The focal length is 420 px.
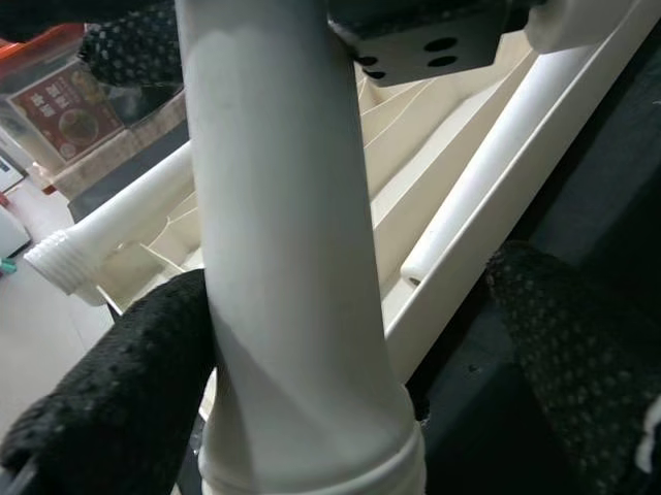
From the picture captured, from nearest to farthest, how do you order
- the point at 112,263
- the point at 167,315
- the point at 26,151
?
1. the point at 167,315
2. the point at 112,263
3. the point at 26,151

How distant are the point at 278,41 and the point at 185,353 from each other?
60 mm

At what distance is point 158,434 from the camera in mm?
63

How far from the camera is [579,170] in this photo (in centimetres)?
24.0

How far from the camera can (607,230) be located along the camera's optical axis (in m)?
0.204

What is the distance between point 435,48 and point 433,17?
1.4cm

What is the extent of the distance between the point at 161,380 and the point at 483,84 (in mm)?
348

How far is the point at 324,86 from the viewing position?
83 millimetres

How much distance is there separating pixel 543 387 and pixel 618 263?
5.94 inches

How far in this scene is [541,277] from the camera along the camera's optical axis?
0.264 feet

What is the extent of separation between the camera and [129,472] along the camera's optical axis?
5.8 cm

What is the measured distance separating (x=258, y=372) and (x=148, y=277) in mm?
316

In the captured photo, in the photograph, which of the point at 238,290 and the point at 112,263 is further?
the point at 112,263

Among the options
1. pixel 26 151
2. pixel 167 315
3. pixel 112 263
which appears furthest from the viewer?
pixel 26 151

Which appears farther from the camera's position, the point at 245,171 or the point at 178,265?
the point at 178,265

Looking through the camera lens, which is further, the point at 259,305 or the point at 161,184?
the point at 161,184

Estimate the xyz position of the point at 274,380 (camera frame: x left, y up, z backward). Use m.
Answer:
(0.012, -0.025, -0.080)

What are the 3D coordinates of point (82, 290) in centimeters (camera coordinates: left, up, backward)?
(20.4, -3.2, -33.7)

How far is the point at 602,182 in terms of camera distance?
22.6cm

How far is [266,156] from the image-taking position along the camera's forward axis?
0.266 ft

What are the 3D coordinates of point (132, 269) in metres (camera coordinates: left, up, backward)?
(0.173, -0.017, -0.356)

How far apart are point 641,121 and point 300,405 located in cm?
27.1

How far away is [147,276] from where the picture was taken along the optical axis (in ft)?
1.181
